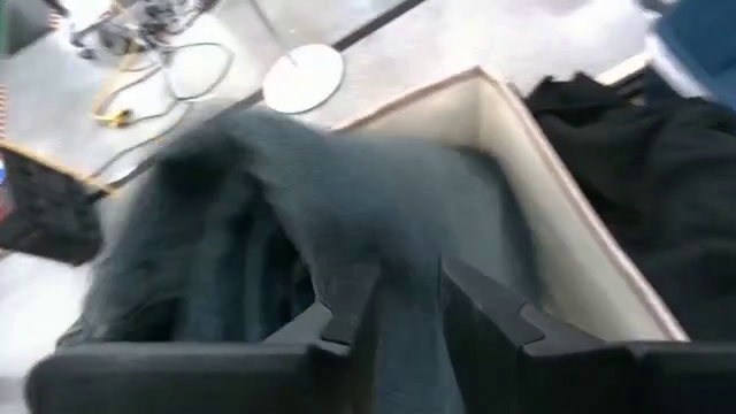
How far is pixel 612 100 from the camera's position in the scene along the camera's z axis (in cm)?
37.9

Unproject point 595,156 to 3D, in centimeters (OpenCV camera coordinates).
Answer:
(20.0, -4.9, 33.1)

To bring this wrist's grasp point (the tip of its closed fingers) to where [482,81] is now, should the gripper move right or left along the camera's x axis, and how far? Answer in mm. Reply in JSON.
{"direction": "right", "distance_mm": 66}

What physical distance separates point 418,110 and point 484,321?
0.21m

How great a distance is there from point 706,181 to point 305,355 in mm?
332

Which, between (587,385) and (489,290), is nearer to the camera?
(587,385)

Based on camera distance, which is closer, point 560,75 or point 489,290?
point 489,290

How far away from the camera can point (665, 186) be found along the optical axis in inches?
10.94

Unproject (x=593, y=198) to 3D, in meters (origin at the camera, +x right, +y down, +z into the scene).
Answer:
(0.199, -0.011, 0.331)

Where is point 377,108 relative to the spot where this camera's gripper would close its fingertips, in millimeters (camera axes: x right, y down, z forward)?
(-6, -90, 147)

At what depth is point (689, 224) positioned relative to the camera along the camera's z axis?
0.845 ft

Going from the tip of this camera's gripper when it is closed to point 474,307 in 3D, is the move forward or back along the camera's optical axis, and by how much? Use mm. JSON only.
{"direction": "back", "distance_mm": 34}

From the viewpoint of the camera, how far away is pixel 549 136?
369 millimetres

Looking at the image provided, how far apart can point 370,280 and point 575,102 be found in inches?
15.55

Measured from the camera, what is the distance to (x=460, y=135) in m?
0.30

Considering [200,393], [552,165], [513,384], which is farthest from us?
[552,165]

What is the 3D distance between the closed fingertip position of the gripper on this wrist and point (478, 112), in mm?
211

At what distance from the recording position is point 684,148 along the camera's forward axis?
0.903 ft

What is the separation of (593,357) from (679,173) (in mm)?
309

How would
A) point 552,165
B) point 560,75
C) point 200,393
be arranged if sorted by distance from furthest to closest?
point 560,75 > point 552,165 > point 200,393

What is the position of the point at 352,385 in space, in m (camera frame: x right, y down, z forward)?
(-0.003, 0.031, 0.066)

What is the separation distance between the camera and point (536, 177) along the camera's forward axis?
0.787 ft

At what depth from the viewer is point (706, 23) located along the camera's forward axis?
0.34m

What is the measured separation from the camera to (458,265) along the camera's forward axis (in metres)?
0.10

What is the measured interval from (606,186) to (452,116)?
158mm

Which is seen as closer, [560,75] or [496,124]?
[496,124]

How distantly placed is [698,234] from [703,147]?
66mm
